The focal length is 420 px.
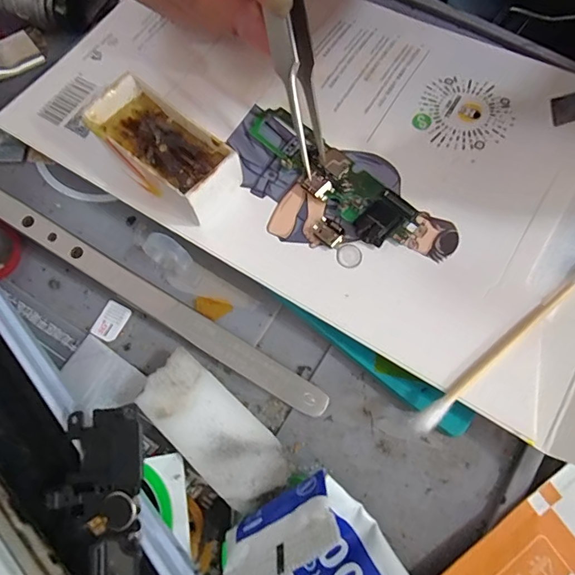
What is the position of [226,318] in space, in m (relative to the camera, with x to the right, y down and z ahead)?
(-0.020, 0.010, 0.138)

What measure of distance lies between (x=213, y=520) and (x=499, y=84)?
0.165 meters

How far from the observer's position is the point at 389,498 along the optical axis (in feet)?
0.392

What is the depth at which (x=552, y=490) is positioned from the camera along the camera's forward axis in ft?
0.374

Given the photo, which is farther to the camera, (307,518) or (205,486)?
(205,486)

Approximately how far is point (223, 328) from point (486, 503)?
9.1 cm

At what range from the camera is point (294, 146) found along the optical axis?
143 millimetres

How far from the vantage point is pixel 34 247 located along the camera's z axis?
5.94 inches

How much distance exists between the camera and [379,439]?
4.89 inches

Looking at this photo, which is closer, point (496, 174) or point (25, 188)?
point (496, 174)

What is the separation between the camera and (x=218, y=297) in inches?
5.54

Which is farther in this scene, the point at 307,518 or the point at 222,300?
the point at 222,300

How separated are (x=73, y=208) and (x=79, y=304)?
0.119 feet

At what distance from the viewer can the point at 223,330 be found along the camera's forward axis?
0.137 m

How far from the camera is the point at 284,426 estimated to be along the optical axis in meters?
0.127

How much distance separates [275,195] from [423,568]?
4.52 inches

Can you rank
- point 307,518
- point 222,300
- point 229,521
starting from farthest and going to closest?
point 222,300 → point 229,521 → point 307,518

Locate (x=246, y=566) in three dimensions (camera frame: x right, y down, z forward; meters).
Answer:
(-0.009, 0.061, 0.093)

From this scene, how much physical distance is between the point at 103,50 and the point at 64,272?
8.8 centimetres

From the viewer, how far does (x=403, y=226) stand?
130 mm

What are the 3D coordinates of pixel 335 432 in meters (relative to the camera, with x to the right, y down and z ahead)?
(0.014, 0.043, 0.125)

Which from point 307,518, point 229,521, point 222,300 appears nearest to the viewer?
point 307,518

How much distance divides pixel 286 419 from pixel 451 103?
11.7cm
